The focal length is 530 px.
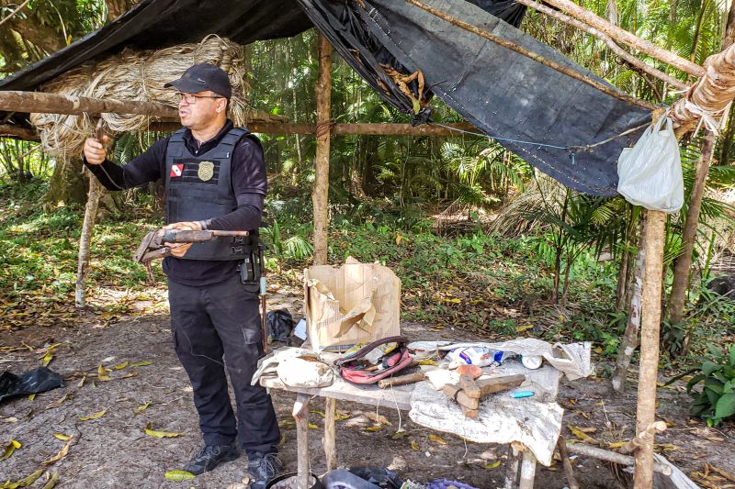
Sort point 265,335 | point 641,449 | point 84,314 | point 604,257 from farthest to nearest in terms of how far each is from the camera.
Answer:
point 604,257 > point 84,314 > point 265,335 > point 641,449

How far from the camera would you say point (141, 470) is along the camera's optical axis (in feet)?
9.87

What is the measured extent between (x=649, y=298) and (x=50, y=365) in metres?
4.35

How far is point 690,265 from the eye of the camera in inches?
187

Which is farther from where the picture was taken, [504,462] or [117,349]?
[117,349]

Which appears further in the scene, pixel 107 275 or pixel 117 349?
pixel 107 275

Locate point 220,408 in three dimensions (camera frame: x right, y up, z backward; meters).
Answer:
(-0.85, -0.95, -3.05)

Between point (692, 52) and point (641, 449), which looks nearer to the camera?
point (641, 449)

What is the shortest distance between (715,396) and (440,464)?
2048mm

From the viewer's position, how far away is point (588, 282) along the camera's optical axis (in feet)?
24.4

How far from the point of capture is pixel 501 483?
3.06 meters

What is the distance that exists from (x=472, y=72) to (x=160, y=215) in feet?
26.3

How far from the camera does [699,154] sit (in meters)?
4.37

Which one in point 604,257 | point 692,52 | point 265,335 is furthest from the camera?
point 604,257

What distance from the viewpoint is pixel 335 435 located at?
3.53 m

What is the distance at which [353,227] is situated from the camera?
9398 mm

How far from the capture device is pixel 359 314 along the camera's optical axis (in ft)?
9.02

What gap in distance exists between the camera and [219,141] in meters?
2.79

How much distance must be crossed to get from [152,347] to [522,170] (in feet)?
23.1

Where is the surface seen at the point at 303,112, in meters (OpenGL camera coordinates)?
(-1.18, 2.44, -9.77)

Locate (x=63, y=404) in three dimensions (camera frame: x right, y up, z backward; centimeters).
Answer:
(-213, -112, -371)

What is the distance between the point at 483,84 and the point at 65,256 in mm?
6616

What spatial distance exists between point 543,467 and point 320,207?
7.83 feet
